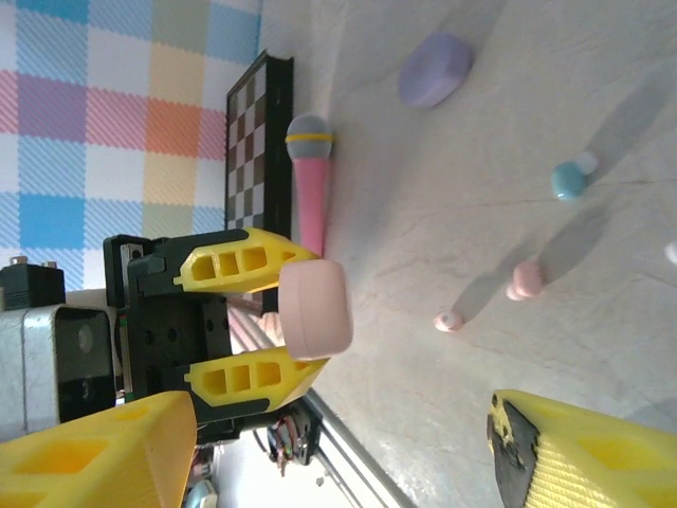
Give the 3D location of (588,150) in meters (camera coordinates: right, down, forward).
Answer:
(0.141, -0.058, 0.228)

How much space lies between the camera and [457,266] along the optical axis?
0.310 metres

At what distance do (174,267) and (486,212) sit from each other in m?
0.207

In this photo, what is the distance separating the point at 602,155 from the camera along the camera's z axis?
222 millimetres

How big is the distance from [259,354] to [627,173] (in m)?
0.204

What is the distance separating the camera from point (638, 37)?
20.8 cm

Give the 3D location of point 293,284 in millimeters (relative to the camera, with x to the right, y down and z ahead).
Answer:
(-16, 11, 165)

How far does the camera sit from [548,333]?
24.7 centimetres

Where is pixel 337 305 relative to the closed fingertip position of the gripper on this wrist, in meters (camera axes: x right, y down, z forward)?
(0.000, -0.016, 0.071)

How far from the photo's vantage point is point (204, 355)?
225 mm

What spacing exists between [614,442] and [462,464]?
0.872ft

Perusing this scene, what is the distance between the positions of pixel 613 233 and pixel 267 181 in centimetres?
41.3

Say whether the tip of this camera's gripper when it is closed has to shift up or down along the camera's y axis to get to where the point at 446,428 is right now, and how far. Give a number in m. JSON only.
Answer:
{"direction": "down", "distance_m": 0.097}

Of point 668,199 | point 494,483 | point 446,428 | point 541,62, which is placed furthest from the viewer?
point 446,428

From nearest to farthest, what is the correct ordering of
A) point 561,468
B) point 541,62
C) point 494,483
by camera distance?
point 561,468, point 541,62, point 494,483

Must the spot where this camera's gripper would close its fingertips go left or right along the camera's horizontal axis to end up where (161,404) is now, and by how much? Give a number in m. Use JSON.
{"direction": "left", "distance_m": 0.036}

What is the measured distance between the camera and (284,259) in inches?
7.46

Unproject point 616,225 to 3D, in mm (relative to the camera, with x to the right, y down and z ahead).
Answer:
(148, -15, 216)

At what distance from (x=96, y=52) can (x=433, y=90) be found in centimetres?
58.6

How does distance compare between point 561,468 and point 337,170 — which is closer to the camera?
point 561,468

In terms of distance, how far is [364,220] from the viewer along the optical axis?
41.8 cm

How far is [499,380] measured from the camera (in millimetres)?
276

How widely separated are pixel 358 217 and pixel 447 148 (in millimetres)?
132

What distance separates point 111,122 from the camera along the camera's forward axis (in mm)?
670

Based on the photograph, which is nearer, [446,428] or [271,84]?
[446,428]

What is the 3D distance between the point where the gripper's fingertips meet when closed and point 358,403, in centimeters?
35.0
